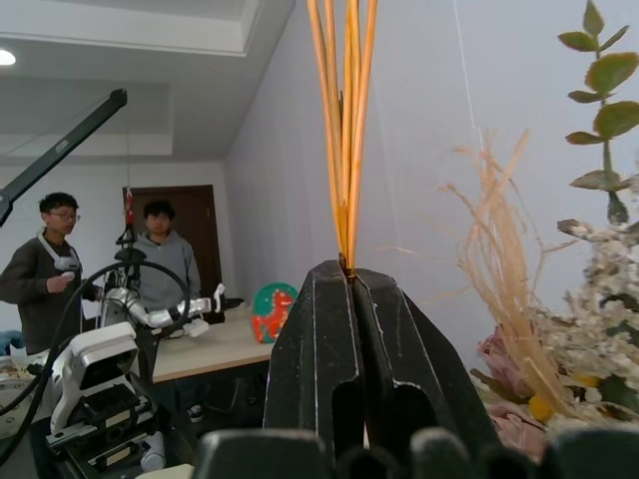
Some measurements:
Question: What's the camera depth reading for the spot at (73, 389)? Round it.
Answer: I'd say 28 cm.

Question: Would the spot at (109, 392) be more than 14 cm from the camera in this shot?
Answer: Yes.

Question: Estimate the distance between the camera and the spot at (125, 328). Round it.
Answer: 31 cm, roughly.

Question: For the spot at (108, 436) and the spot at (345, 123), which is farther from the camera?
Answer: I think the spot at (108, 436).

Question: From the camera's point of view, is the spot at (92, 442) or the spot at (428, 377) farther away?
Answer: The spot at (92, 442), it's more distant.

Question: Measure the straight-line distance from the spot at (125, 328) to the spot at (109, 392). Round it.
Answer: Straight line: 5 cm.

